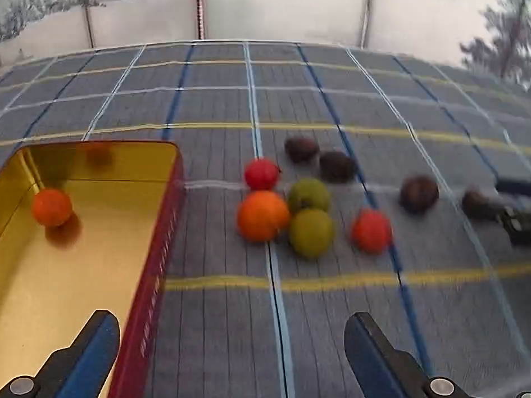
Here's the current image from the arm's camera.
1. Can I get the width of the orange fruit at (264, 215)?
42 mm
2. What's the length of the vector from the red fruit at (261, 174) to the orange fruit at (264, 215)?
61 mm
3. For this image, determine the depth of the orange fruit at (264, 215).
257 mm
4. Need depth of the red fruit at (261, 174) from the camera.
306 mm
